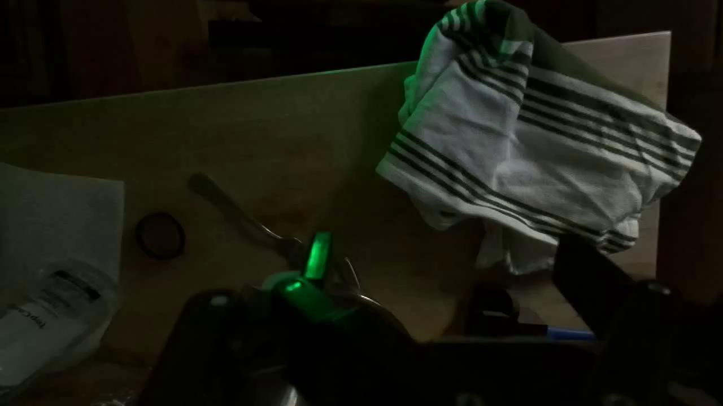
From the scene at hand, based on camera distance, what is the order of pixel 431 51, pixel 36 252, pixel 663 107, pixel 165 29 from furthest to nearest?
pixel 165 29
pixel 36 252
pixel 663 107
pixel 431 51

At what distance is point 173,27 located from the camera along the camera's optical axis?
1.28 m

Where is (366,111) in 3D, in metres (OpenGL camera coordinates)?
(0.002, 0.108, -0.484)

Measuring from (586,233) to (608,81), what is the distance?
16.7cm

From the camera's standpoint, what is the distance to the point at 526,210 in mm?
476

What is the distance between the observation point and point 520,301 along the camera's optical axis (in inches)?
21.32

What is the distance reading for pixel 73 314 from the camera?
0.47 meters

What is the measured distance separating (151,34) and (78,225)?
3.306 feet

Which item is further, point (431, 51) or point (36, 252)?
point (36, 252)

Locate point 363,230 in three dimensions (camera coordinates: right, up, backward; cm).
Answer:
(-0.1, -3.3, -52.0)

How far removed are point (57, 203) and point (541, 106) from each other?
1.893ft

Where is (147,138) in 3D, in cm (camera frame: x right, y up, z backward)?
(-25.7, 7.8, -49.1)

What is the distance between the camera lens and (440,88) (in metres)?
0.43

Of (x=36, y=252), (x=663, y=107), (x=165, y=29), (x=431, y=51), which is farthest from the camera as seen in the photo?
(x=165, y=29)

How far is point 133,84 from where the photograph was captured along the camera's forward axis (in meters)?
1.34

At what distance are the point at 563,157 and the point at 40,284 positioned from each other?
59.7cm

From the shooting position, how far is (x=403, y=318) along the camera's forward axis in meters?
0.55

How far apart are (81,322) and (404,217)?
399mm

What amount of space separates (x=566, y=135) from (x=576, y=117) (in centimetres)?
2.1

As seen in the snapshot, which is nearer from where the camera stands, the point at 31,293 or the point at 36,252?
the point at 31,293

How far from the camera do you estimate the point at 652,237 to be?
519 millimetres

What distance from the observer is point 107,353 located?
1.851 ft

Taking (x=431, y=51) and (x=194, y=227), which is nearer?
(x=431, y=51)
